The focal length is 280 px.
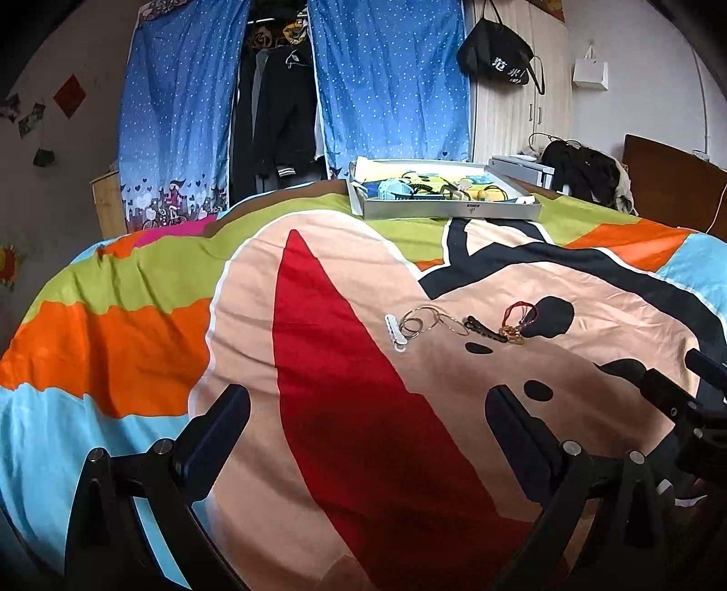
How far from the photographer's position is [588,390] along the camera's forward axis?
0.189 m

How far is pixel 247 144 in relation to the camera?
35.97 inches

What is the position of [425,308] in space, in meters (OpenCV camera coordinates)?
(0.072, 0.003, 0.332)

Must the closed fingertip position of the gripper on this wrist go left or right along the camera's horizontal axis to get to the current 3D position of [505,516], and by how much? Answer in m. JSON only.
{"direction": "right", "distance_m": 0.090}

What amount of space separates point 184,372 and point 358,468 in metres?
0.194

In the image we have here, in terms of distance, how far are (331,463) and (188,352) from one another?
0.693 feet

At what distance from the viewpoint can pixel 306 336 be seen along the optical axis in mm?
294

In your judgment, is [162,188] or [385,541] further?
[162,188]

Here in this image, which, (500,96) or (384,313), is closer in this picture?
(384,313)

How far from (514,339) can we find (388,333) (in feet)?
0.502

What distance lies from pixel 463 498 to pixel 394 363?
0.154m

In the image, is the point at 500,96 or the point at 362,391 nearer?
the point at 362,391

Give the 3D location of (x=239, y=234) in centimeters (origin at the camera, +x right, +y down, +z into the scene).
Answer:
(-19.9, -11.2, 39.8)

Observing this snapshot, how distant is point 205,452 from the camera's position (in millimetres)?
67

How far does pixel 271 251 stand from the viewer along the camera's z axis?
364mm

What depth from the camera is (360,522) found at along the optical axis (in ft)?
0.413

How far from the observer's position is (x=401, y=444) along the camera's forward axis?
178 millimetres

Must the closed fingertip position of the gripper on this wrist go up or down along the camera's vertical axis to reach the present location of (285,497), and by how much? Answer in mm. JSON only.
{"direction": "down", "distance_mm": 82}

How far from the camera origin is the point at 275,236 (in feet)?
1.261

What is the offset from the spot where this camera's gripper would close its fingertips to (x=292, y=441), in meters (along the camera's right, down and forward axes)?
(-0.049, 0.058, 0.040)

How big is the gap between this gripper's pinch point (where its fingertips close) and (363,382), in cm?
12.3

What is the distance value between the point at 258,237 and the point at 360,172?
0.945ft

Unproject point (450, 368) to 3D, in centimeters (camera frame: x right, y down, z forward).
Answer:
(8.0, 5.9, 24.9)

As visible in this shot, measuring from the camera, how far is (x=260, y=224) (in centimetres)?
40.8

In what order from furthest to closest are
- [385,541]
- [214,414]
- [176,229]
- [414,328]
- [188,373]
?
[176,229], [414,328], [188,373], [385,541], [214,414]

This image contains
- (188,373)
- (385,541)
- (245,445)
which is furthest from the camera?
(188,373)

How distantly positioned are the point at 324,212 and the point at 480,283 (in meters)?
0.259
